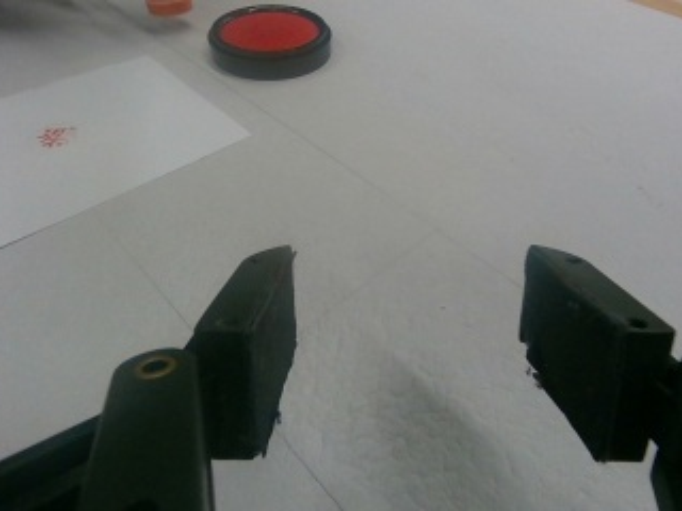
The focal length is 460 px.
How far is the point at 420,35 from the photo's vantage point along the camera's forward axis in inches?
11.46

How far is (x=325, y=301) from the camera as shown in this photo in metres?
0.155

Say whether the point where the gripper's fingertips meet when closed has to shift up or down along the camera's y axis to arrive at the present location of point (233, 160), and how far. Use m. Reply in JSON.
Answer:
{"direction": "up", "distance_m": 0.048}

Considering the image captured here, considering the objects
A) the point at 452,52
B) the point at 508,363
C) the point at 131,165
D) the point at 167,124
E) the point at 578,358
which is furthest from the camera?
the point at 452,52

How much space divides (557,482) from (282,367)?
0.081 m

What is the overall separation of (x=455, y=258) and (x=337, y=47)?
17.3cm

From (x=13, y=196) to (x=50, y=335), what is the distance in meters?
0.075

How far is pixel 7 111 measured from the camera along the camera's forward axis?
0.229m

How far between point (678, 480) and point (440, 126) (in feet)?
0.618

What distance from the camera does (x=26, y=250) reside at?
0.170 m

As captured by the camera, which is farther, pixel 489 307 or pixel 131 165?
pixel 131 165

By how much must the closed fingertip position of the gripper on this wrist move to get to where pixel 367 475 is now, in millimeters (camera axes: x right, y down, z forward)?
(-9, 50, 7)

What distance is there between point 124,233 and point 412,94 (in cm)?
15.5

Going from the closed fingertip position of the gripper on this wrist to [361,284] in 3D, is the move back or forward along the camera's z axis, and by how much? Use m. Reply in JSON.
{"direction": "forward", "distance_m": 0.048}

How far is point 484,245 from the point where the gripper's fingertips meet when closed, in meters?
0.072

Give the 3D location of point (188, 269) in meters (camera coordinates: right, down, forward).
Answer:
(-0.053, 0.005, 0.165)

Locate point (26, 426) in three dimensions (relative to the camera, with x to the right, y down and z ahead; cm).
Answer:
(-8.4, 4.6, 12.9)

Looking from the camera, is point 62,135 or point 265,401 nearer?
point 265,401

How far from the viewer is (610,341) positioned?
2.64 inches

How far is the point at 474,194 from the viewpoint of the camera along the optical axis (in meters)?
0.190

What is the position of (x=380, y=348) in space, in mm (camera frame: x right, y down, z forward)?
(12, 29, 143)

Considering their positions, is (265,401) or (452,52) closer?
(265,401)

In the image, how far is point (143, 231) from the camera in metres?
0.177

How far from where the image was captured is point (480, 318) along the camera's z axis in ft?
0.491

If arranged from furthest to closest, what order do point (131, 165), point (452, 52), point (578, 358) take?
1. point (452, 52)
2. point (131, 165)
3. point (578, 358)

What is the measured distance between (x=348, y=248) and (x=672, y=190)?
146 millimetres

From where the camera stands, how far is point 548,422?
0.126m
